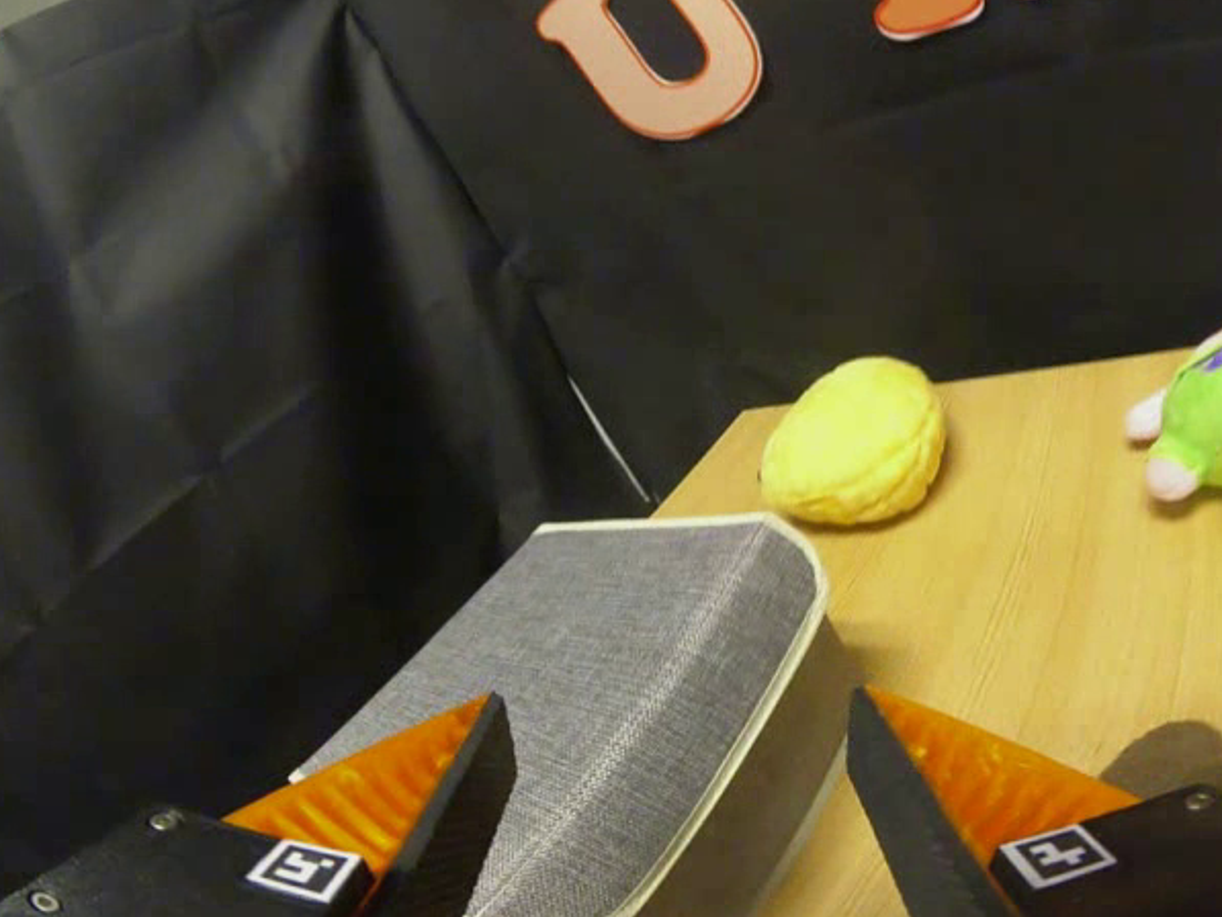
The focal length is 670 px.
Prompt: Calculate the distance from the grey fabric storage box at (619, 707) to the wooden table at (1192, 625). Give it in centimeters.
Response: 33.5 cm.

Prompt: Would a 40 cm slot accommodate the yellow lumpy soft toy widthwise? True or false?
Response: True.

Prompt: The grey fabric storage box or the yellow lumpy soft toy: which one is farther away from the camera?
Response: The yellow lumpy soft toy.

